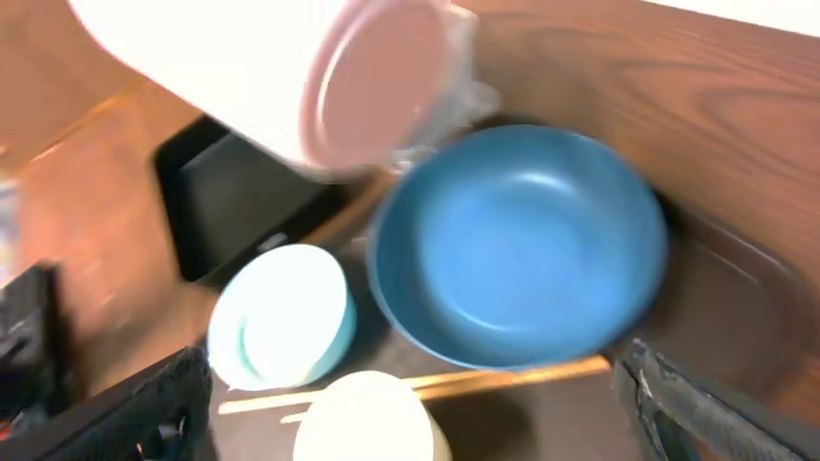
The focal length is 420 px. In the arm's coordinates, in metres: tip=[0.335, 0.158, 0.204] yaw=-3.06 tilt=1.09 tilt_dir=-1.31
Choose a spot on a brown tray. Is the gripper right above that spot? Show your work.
Brown tray: pixel (727, 320)
Going straight down, the gripper lands: below the picture
Error right in the picture ≈ 0.144 m
Error up in the picture ≈ 0.082 m
Picture right, in the arm's axes = (cos(yaw), sin(yaw)) = (cos(-3.06), sin(-3.06)) = (-0.997, -0.082)
Picture up, in the arm's axes = (-sin(yaw), cos(yaw)) = (0.082, -0.997)
Move = error right × picture right + error up × picture up = 0.144 × (-0.997, -0.082) + 0.082 × (0.082, -0.997) = (-0.137, -0.094) m
Target = tip + move = (0.335, 0.158) + (-0.137, -0.094) = (0.198, 0.064) m
Length of the move = √((-0.137)² + (-0.094)²) = 0.166 m
Lined up (within 0.02 m)? 0.166 ≥ 0.02, so no
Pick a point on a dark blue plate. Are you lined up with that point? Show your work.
Dark blue plate: pixel (519, 245)
Going straight down, the gripper lands: below the picture
Error right in the picture ≈ 0.026 m
Error up in the picture ≈ 0.161 m
Picture right, in the arm's axes = (cos(yaw), sin(yaw)) = (cos(-3.06), sin(-3.06)) = (-0.997, -0.082)
Picture up, in the arm's axes = (-sin(yaw), cos(yaw)) = (0.082, -0.997)
Move = error right × picture right + error up × picture up = 0.026 × (-0.997, -0.082) + 0.161 × (0.082, -0.997) = (-0.013, -0.163) m
Target = tip + move = (0.335, 0.158) + (-0.013, -0.163) = (0.322, -0.005) m
Length of the move = √((-0.013)² + (-0.163)²) = 0.164 m
Lined up (within 0.02 m)? 0.164 ≥ 0.02, so no
